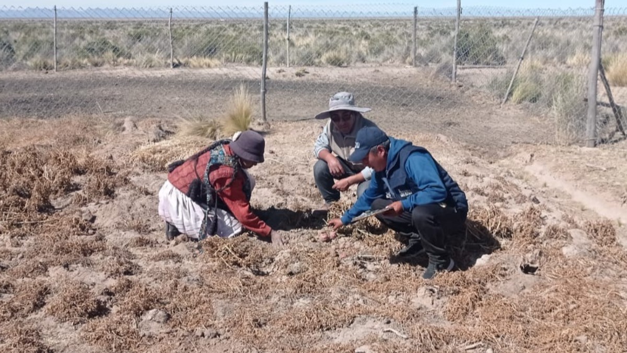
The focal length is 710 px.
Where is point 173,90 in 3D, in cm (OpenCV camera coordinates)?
(-252, -154, 1286)

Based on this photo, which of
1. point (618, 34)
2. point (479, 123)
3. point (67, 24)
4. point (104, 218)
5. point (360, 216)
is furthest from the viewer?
point (67, 24)

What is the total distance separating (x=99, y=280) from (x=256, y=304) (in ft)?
3.53

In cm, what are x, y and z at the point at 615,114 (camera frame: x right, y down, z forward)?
(362, -74, 856)

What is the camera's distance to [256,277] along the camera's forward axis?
4.68 meters

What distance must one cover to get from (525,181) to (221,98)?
20.7 feet

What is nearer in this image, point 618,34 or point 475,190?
point 475,190

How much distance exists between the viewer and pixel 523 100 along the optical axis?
11281 mm

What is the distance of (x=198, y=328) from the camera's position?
396 centimetres

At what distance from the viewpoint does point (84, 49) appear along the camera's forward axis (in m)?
20.2

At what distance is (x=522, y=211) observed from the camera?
18.6ft

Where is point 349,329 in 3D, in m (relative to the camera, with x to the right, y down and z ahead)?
(0.20, 0.85, 3.99)

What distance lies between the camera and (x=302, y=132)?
29.0ft

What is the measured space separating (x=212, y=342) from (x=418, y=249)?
172cm

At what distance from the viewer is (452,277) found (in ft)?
14.9

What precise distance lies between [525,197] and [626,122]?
11.9 ft

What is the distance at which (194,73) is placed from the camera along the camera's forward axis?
15.3m

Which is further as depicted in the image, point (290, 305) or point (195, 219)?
point (195, 219)

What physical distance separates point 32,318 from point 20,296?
10.7 inches

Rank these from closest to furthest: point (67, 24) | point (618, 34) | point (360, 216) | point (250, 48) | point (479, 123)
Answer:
point (360, 216)
point (479, 123)
point (250, 48)
point (618, 34)
point (67, 24)

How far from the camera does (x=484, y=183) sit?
21.3 ft

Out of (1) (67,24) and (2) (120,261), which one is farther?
(1) (67,24)

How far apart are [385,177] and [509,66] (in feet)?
32.6
